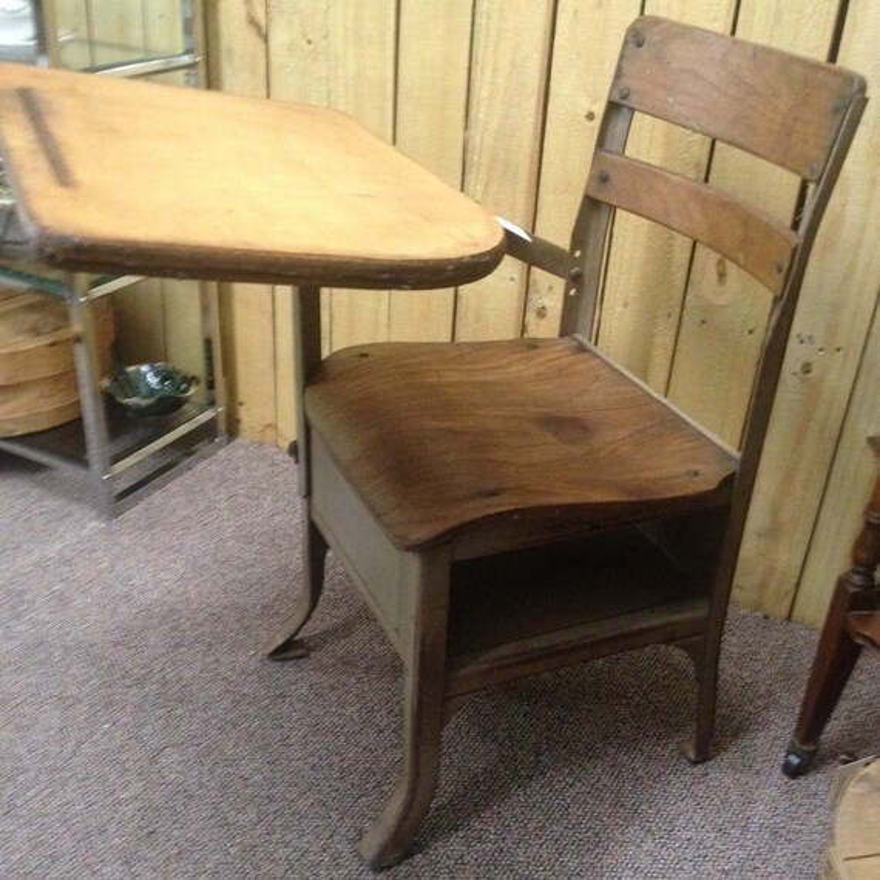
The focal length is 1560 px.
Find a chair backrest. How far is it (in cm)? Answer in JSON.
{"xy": [703, 212], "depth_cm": 145.5}
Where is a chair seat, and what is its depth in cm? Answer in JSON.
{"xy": [507, 437], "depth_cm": 140.7}
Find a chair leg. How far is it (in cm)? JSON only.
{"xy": [417, 721], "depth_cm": 136.2}
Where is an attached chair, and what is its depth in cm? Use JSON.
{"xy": [561, 431], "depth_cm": 143.2}
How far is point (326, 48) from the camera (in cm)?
181.3
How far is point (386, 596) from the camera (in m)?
1.401
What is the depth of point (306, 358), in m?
1.516
